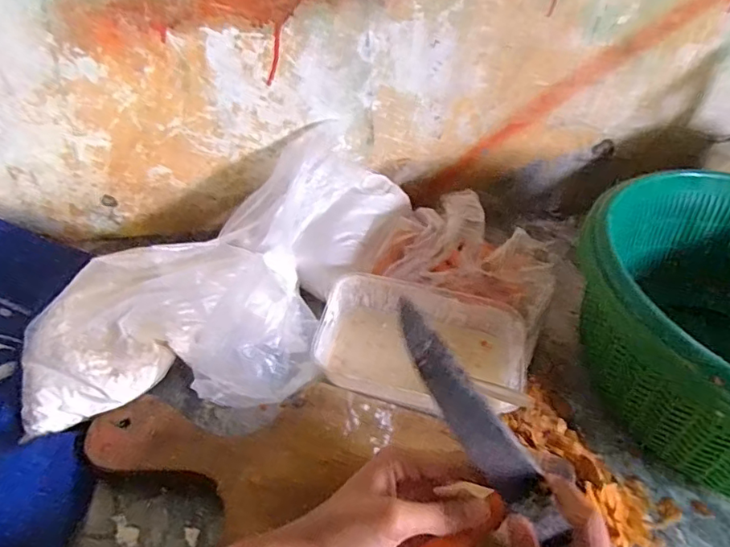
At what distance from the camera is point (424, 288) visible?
512 mm

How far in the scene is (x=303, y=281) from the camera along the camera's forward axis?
536 mm

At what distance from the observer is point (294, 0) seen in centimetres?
49.0

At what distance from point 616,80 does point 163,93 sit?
498mm

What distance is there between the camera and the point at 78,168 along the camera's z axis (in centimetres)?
54.6

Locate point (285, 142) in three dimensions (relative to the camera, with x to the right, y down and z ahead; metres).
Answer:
(-0.084, -0.138, 0.578)

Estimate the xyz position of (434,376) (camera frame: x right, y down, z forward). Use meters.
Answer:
(0.040, 0.059, 0.312)

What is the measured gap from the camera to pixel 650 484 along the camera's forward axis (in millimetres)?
438

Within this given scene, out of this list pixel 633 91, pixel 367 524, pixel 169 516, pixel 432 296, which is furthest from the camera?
pixel 633 91

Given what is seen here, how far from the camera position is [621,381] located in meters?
0.432

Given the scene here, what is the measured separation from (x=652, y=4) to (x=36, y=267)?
2.363 ft

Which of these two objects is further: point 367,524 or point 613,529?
point 613,529

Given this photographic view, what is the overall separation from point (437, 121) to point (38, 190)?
0.422 metres

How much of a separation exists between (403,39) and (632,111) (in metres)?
0.319

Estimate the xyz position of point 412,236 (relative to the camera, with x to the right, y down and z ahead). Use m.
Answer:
(0.045, -0.035, 0.523)

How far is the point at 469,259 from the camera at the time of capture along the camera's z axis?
21.06 inches

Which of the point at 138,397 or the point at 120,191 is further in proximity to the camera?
the point at 120,191

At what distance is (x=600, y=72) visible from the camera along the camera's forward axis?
618 mm

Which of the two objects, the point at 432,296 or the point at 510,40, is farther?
the point at 510,40

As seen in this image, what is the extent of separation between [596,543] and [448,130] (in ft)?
1.479

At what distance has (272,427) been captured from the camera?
41.9 centimetres

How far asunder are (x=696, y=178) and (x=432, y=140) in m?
0.266

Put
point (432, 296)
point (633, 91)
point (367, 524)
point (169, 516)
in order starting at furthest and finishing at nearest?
point (633, 91), point (432, 296), point (169, 516), point (367, 524)
